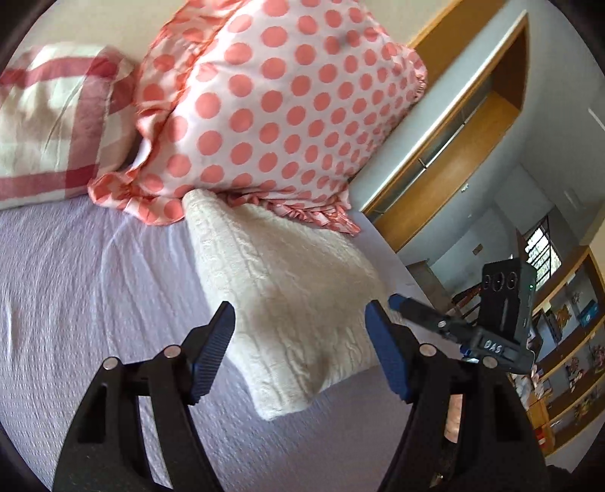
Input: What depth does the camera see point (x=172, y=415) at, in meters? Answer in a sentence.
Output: The distance from the camera to point (x=172, y=415) is 0.044 m.
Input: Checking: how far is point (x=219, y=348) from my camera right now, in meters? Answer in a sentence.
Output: Point (x=219, y=348) has a depth from the camera of 0.092 m.
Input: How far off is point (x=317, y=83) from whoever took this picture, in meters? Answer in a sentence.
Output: The camera is separated from point (x=317, y=83) by 0.232 m.
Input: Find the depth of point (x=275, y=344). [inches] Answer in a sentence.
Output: The distance from the camera to point (x=275, y=344) is 5.8 in.
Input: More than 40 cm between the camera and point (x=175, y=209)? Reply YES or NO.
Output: NO
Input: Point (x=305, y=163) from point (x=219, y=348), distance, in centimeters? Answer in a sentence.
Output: Point (x=219, y=348) lies at a distance from point (x=305, y=163) of about 29.0 cm.
